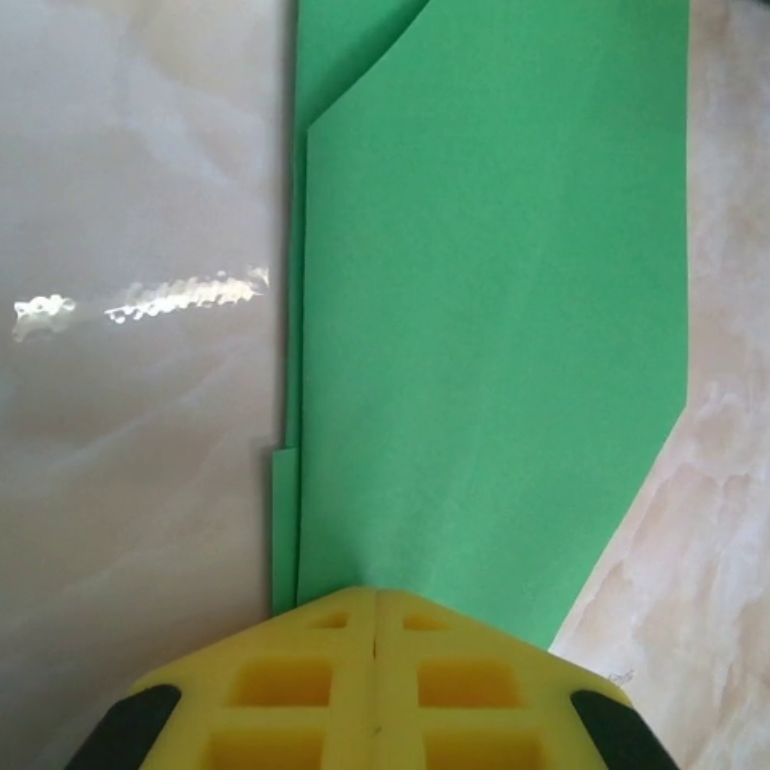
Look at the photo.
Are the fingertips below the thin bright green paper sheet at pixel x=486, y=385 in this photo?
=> Yes
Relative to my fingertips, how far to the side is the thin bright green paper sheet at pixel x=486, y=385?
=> Right: 1.8 centimetres
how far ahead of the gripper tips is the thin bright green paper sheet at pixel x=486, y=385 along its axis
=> 2.4 centimetres
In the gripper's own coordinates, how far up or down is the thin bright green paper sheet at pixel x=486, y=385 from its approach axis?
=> Up: 2.7 centimetres
